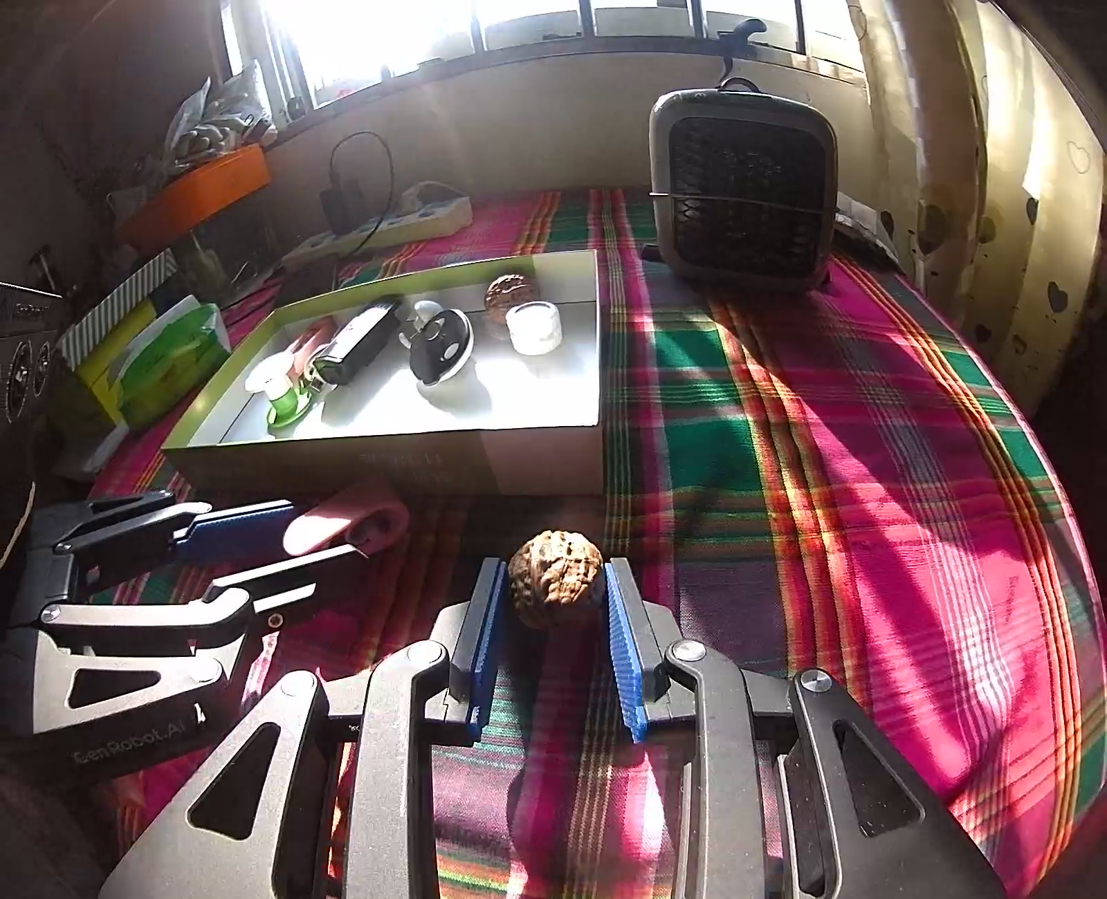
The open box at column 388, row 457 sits 15 centimetres from the camera.
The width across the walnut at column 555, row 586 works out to 3 centimetres.
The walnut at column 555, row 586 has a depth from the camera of 11 centimetres.
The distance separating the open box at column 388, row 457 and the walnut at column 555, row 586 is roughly 8 centimetres.
